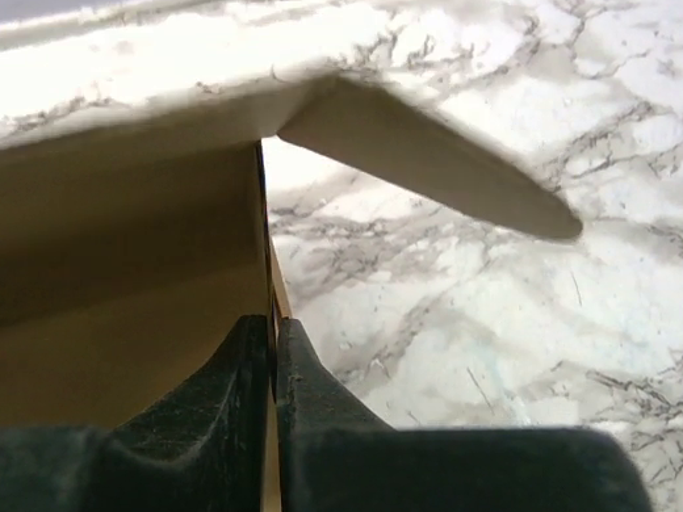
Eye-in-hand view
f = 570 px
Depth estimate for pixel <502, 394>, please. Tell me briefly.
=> Looks like 30.4 cm.
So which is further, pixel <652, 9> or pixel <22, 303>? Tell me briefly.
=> It's pixel <652, 9>.
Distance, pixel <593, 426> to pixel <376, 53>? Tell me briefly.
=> roughly 28.0 cm
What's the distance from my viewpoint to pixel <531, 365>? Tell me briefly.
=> Looks like 31.2 cm.
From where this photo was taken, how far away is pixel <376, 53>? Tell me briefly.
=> The depth is 41.5 cm.
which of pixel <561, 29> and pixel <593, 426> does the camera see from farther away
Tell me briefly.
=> It would be pixel <561, 29>.
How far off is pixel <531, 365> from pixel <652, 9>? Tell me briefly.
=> Around 30.1 cm.
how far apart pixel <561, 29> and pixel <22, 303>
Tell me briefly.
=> Looks like 40.2 cm.
